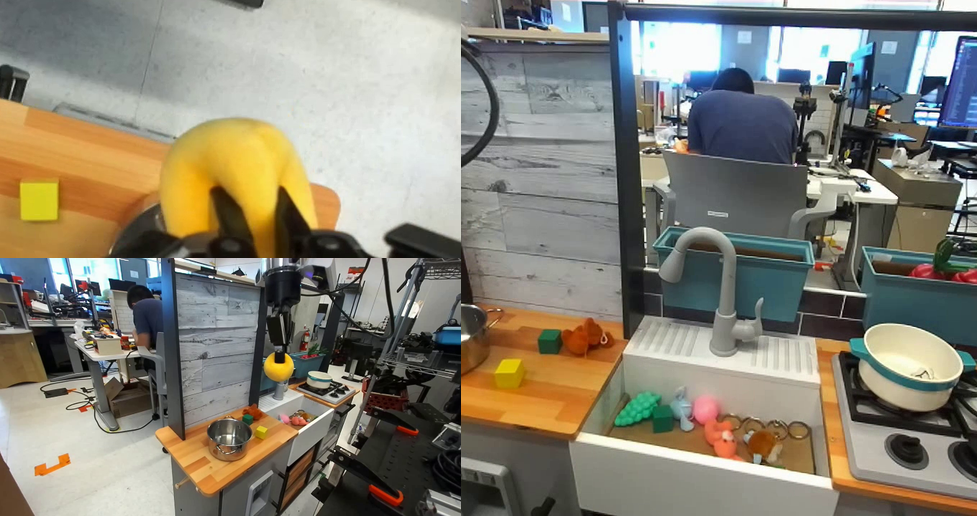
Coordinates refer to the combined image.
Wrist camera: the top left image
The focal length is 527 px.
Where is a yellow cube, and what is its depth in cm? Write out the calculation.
Pixel: (39, 199)
Opposite edges: (39, 180), (39, 221)
Size in pixels = 221 - 180 = 41 px
True size: about 3.3 cm
Distance from the camera = focal length * true size / size in pixels = 527 * 3.3 / 41 = 42.4 cm
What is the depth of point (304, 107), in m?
1.068
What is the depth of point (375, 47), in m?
1.073
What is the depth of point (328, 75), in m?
1.065
